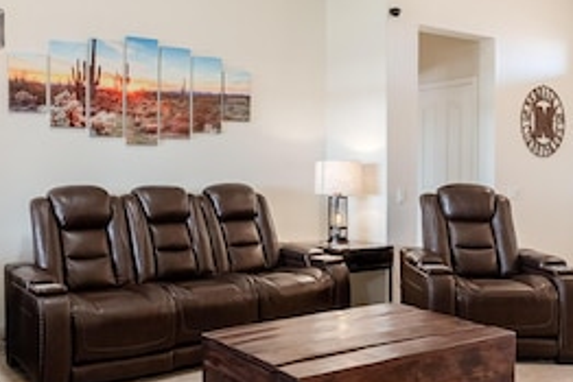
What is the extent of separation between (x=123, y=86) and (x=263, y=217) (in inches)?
56.7

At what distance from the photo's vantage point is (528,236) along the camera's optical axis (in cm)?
625

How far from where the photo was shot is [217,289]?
12.8ft

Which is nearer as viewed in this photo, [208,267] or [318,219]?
[208,267]

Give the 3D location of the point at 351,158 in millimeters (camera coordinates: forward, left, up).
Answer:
(5368, -523, 283)

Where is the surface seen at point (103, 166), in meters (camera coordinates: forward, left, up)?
(4.51, 1.36, 0.18)

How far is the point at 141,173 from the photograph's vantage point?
4669mm

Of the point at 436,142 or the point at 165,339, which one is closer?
the point at 165,339

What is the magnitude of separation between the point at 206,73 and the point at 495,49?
107 inches

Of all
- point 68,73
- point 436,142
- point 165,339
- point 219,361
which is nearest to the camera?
point 219,361

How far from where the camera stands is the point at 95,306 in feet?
11.2

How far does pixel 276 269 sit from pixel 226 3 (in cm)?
221

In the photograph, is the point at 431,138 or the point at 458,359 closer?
the point at 458,359

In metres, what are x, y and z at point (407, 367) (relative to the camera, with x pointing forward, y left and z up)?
(2.61, -0.48, -0.71)

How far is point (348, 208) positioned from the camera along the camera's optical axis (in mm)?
5430

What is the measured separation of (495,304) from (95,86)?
3.10 m

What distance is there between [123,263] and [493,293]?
237 centimetres

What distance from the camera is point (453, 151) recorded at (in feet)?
21.4

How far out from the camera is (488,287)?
419 cm

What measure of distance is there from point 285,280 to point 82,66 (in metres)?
2.10

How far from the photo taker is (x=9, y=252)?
13.6ft

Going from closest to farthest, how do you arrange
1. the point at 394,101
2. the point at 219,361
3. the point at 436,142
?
the point at 219,361 → the point at 394,101 → the point at 436,142

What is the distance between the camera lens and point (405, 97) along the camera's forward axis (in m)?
5.20
